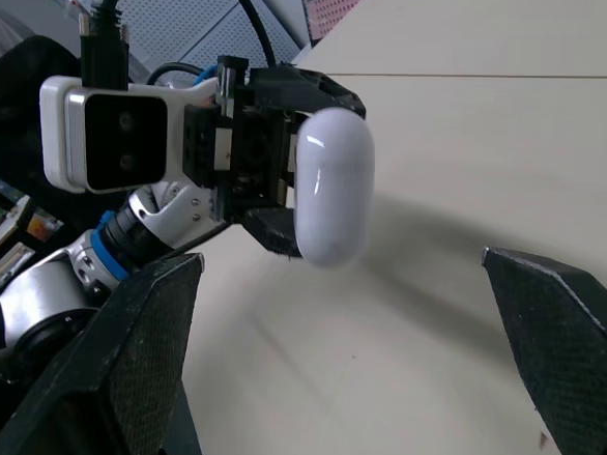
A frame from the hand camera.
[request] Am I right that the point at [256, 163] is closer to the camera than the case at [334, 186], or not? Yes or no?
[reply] no
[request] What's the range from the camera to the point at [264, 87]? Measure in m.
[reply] It's 0.173 metres away.
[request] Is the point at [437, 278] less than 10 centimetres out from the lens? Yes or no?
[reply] no
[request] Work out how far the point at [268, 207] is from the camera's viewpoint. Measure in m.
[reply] 0.192 metres or so.
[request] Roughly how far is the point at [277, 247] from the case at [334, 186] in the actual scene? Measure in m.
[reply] They're about 0.072 metres apart.
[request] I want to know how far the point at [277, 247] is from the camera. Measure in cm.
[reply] The camera is 17.2 centimetres from the point at [277, 247].
